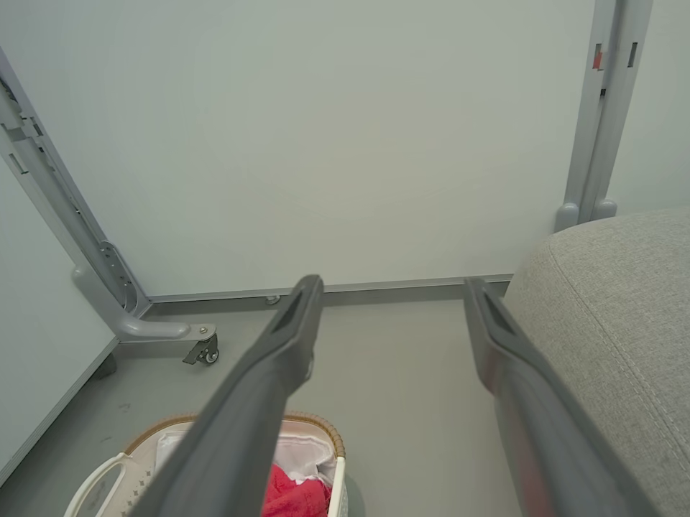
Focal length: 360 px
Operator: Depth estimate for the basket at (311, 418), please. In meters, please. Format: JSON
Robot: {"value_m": 0.447}
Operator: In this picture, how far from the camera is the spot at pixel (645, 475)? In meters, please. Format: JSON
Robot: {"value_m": 0.196}
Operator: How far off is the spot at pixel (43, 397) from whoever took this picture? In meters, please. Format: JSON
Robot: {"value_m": 0.622}
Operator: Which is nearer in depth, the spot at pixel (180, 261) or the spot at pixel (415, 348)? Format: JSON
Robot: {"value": "spot at pixel (415, 348)"}
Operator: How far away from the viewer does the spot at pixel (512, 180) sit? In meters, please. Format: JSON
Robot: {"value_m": 0.613}
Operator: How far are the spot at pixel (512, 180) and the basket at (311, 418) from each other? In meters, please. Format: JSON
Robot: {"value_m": 0.516}
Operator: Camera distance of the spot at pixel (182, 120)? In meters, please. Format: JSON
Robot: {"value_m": 0.640}
